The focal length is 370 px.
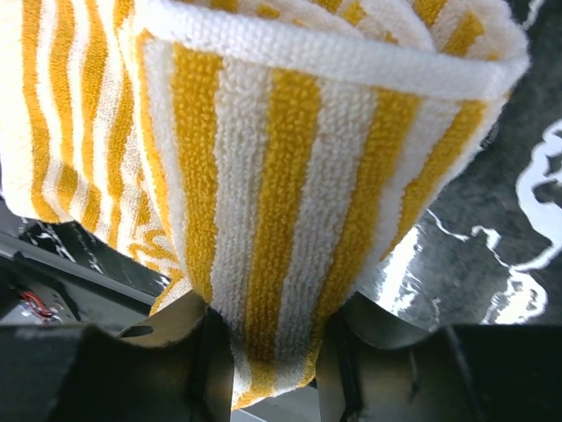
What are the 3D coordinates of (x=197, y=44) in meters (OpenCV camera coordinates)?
(-0.014, -0.027, 0.059)

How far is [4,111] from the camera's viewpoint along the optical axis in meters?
0.178

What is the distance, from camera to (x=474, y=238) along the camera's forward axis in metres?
0.151

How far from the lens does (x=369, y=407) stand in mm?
60

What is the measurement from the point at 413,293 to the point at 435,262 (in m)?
0.027

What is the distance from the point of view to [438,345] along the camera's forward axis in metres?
0.036

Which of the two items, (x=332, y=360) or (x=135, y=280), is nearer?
(x=332, y=360)

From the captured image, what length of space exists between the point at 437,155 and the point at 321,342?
0.183 ft

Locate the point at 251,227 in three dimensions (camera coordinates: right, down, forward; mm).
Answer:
(-6, 4, 79)

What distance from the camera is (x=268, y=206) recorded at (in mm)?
75

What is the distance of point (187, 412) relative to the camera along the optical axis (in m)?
0.064

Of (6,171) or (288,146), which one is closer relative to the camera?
(288,146)

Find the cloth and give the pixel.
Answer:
[265, 201]

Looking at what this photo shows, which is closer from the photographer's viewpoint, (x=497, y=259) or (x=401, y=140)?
(x=401, y=140)

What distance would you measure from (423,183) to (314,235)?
2.6 centimetres

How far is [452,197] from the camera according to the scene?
14.3 cm

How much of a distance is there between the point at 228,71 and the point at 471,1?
0.068m

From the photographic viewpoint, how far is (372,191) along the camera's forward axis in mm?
75
